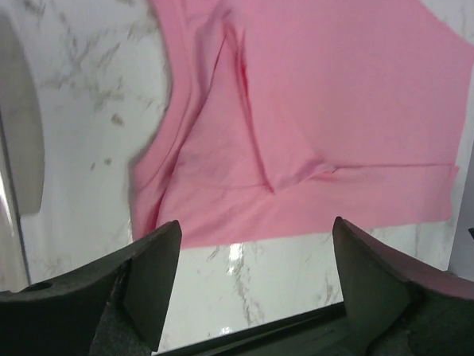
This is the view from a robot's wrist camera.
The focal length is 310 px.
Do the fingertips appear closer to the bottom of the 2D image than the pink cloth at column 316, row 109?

Yes.

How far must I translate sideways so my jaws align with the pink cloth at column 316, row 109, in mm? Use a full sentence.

Relative to the jaws, the side-to-side position of the pink cloth at column 316, row 109 is 73 mm right.

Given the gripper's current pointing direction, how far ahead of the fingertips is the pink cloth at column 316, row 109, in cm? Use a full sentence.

Moving straight along its axis, the tool tip reaches the level of the pink cloth at column 316, row 109 after 23.4 cm.

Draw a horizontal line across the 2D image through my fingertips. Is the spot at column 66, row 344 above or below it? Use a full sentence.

In the 2D image, the spot at column 66, row 344 is below the fingertips.

